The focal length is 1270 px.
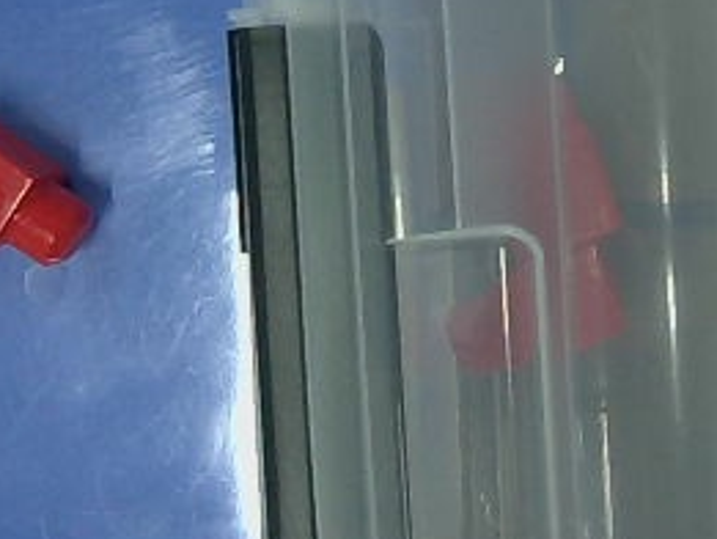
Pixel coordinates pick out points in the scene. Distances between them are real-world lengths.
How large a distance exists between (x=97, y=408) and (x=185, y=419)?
0.108 ft

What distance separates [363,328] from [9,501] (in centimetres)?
25.2

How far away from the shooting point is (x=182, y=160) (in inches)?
18.69

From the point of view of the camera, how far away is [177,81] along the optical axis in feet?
1.545

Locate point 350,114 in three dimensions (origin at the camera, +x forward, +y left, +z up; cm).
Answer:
(29.1, 0.2, 3.5)

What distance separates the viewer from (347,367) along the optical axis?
0.967ft

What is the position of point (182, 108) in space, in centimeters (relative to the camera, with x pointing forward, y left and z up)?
(47.2, 6.4, 5.9)

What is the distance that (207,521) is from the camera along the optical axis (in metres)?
0.490

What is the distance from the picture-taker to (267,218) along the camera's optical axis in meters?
0.289

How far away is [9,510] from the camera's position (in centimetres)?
50.1

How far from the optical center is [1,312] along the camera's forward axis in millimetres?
492

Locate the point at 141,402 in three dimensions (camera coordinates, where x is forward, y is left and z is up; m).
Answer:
(0.489, 0.079, -0.048)

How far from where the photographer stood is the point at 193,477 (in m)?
0.489

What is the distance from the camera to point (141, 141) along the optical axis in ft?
1.562
